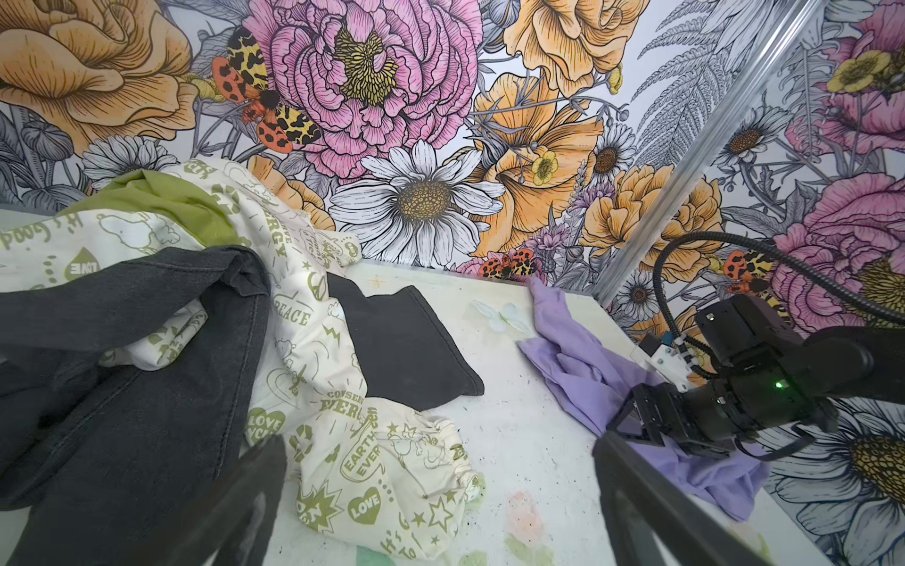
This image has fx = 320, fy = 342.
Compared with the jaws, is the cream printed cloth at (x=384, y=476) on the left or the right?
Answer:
left
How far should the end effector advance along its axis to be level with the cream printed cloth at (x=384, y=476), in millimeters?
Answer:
130 mm
